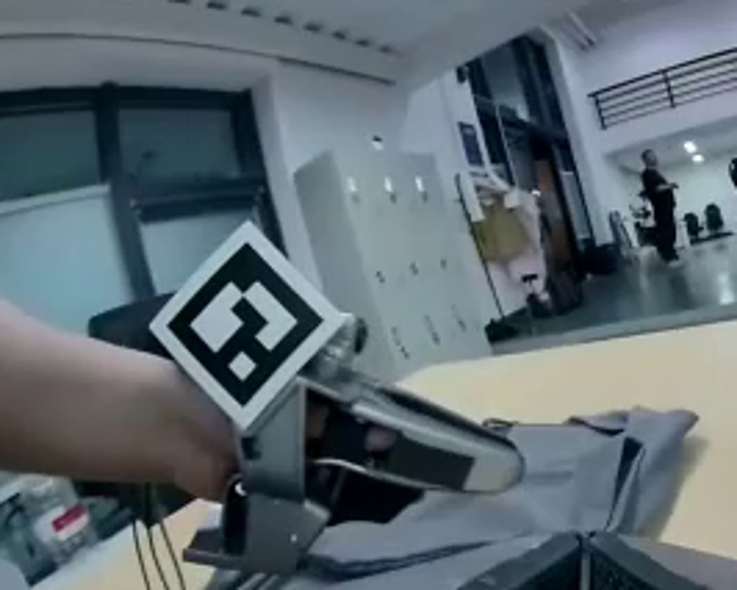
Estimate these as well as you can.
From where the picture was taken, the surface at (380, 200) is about 2595 mm away.
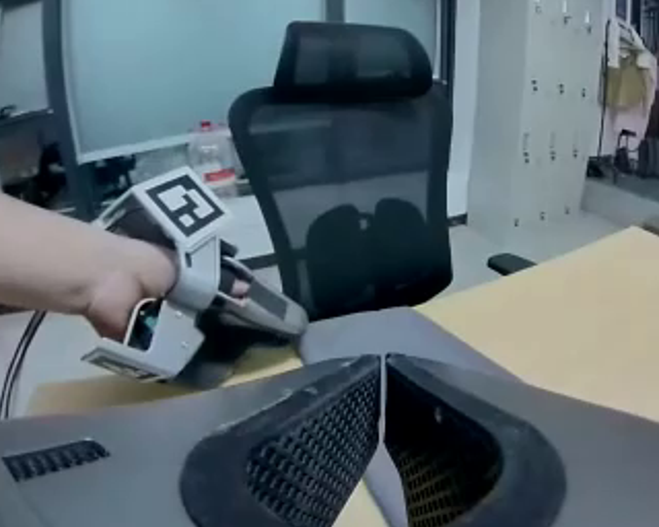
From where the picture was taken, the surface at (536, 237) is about 1927 mm away.
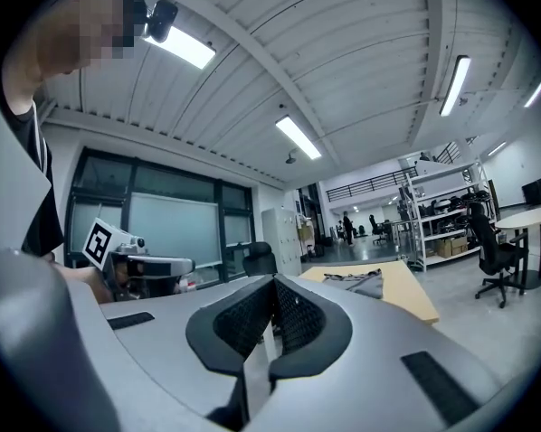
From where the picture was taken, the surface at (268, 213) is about 3147 mm away.
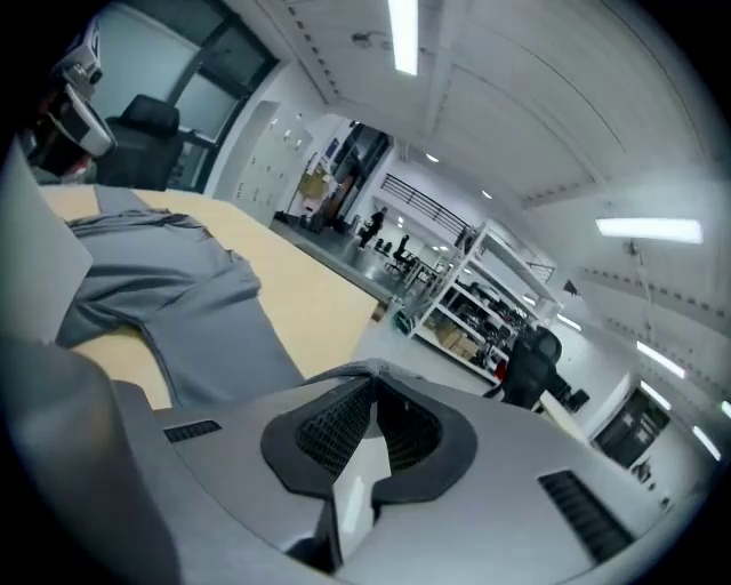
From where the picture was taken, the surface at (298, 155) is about 2038 mm away.
